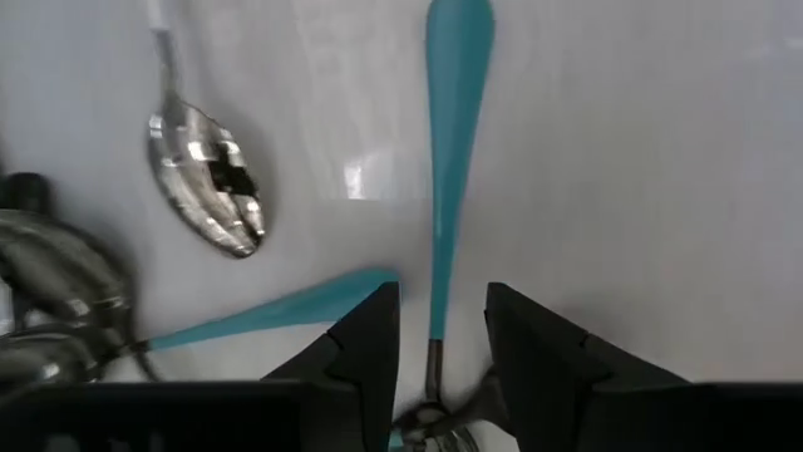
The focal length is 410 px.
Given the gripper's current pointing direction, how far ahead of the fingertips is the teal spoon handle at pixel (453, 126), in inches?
Close to 1.2 in.
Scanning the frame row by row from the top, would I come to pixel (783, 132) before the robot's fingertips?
Yes.
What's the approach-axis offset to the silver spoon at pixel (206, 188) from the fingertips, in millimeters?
About 37 mm.
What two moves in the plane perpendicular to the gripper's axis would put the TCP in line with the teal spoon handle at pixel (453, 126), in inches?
Shift 0.2 in right and 1.7 in up.
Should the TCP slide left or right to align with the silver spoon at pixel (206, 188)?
Left, no doubt.
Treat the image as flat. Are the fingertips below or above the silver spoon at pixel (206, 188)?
The fingertips appear below the silver spoon at pixel (206, 188) in the image.
